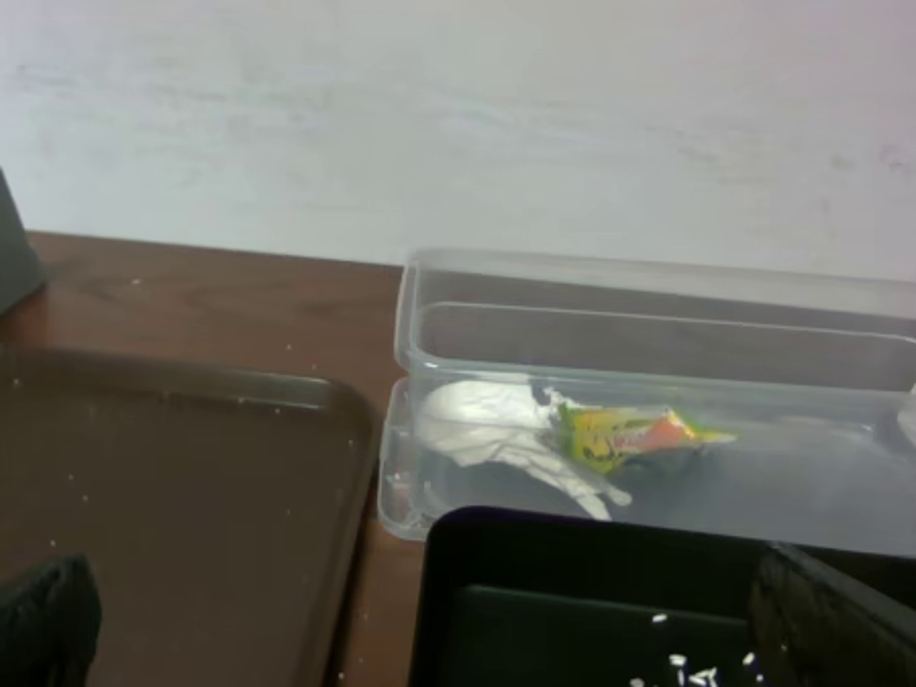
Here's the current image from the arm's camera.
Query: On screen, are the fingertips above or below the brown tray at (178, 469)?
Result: below
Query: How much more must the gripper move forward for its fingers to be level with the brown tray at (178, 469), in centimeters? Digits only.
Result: 23.0
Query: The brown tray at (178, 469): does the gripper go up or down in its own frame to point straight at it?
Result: down
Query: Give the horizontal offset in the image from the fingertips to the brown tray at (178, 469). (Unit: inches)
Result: left 5.0
